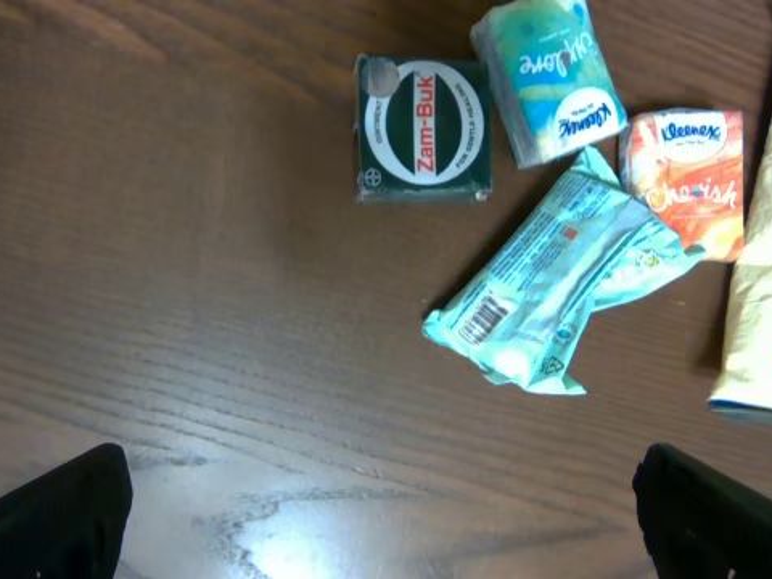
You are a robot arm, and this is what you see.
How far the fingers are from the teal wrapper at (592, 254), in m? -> 0.183 m
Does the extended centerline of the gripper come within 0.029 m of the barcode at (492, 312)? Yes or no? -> no
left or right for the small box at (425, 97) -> right
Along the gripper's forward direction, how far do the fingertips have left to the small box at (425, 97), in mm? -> 182 mm
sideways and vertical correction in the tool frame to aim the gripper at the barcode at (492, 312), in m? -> 0.053 m right, 0.045 m down
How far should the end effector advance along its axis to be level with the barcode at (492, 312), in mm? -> 144 mm
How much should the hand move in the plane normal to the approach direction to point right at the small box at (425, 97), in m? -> 0.020 m right, 0.047 m up
